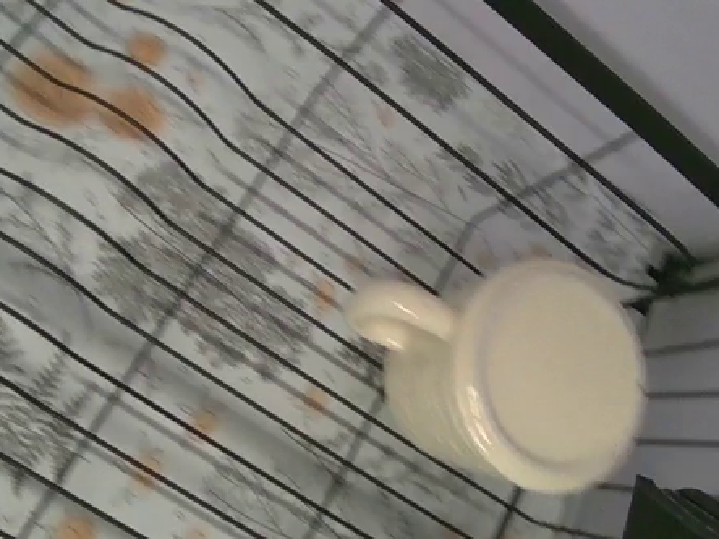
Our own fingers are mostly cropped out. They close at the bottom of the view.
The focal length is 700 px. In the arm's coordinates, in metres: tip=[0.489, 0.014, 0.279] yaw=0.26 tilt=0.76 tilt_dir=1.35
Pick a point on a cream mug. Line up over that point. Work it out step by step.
Cream mug: at (514, 368)
Where the gripper would land: (113, 466)
Gap right in the picture ≈ 0.152 m
Gap up in the picture ≈ 0.041 m
Picture right, in the arm's axes = (cos(yaw), sin(yaw)) = (cos(0.26), sin(0.26)) = (0.966, 0.257)
Picture up, in the arm's axes = (-sin(yaw), cos(yaw)) = (-0.257, 0.966)
Move = gap right × picture right + gap up × picture up = 0.152 × (0.966, 0.257) + 0.041 × (-0.257, 0.966) = (0.136, 0.079) m
Target = tip + move = (0.489, 0.014) + (0.136, 0.079) = (0.625, 0.093) m
Length of the move = √(0.136² + 0.079²) = 0.157 m
Already lined up (within 0.02 m)? 0.157 ≥ 0.02, so no
